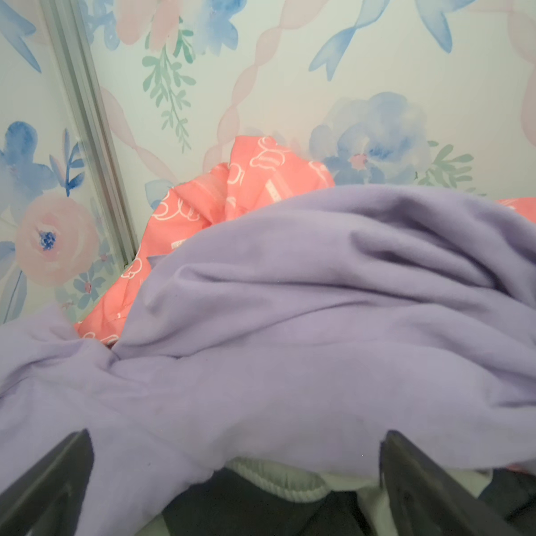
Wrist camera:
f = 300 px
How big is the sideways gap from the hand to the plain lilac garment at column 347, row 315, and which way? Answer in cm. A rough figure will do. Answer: right 6 centimeters
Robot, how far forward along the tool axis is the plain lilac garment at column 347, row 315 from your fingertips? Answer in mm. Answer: 66 millimeters
